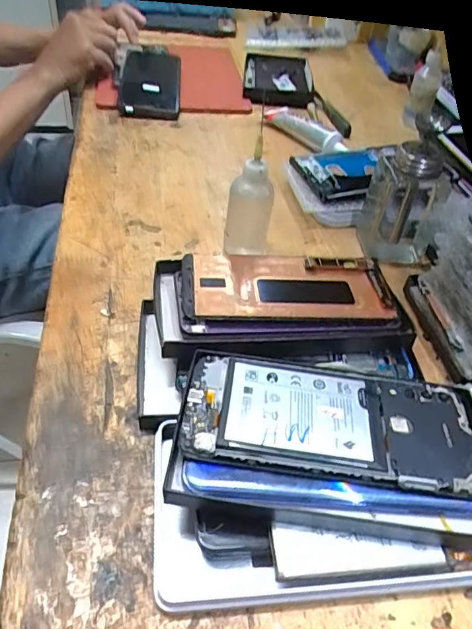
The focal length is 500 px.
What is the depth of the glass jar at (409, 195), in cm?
43.5
